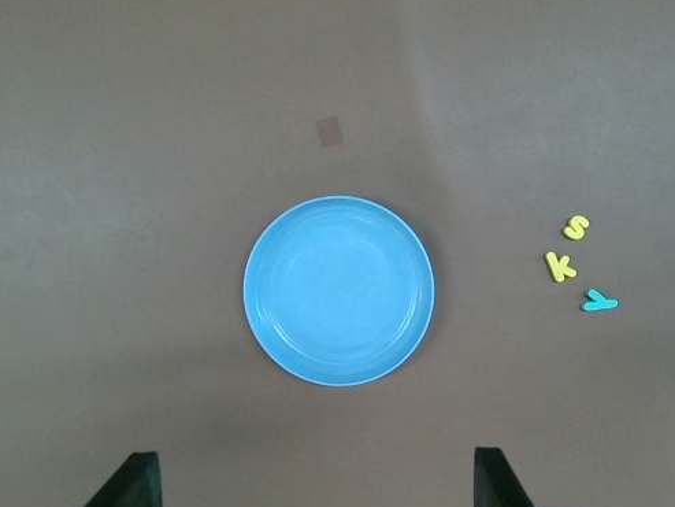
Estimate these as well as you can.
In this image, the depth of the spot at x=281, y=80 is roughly 56.5 cm.
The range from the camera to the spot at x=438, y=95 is 55.2 cm.
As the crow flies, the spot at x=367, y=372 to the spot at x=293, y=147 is 25.0 cm.
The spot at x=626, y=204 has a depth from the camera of 54.2 cm.
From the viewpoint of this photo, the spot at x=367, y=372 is 55.6 cm away.
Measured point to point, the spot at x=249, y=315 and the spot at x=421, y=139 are 25.7 cm apart.
